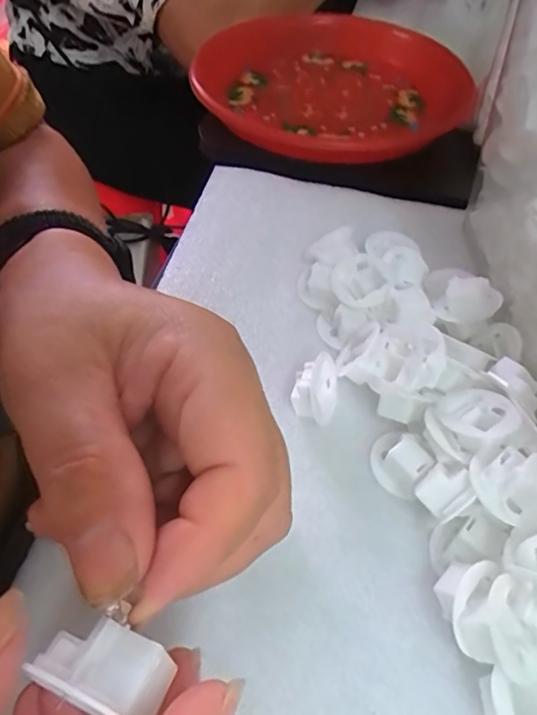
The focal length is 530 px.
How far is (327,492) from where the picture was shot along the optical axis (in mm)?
232

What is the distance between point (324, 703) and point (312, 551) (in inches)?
2.04

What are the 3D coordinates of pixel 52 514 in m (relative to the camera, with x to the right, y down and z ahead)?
(-0.048, 0.035, 0.117)

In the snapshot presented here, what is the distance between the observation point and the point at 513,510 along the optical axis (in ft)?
0.653

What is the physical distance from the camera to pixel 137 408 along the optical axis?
137 mm

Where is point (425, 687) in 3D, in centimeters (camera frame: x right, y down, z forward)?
(5.6, 11.8, 18.9)

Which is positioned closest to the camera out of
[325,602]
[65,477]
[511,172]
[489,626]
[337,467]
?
[65,477]

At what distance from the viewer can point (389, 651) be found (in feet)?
0.638

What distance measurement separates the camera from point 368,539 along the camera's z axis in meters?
0.221

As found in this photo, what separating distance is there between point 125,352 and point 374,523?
14.0cm

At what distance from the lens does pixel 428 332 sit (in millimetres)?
249

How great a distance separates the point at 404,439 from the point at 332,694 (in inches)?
4.08

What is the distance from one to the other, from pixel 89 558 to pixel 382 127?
42.8 cm

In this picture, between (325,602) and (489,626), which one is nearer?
(489,626)

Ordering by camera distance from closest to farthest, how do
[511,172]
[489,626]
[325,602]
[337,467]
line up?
[489,626], [325,602], [337,467], [511,172]

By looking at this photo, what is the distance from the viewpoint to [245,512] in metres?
0.118

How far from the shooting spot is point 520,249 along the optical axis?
26.9 centimetres

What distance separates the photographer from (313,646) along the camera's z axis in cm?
19.2

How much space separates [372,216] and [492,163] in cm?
9.0

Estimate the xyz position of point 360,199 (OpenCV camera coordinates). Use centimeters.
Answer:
(6.6, -11.4, 37.8)

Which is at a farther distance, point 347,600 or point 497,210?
point 497,210

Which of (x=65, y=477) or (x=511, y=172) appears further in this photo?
(x=511, y=172)

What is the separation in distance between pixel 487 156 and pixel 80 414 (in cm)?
28.6
